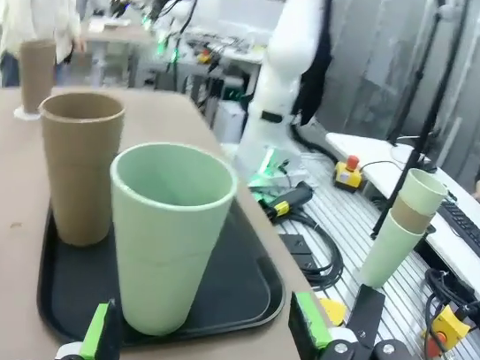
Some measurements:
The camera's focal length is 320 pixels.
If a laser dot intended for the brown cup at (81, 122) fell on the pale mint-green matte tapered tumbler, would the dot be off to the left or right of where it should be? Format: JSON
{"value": "right"}
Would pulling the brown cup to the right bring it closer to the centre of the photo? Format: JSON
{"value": "yes"}
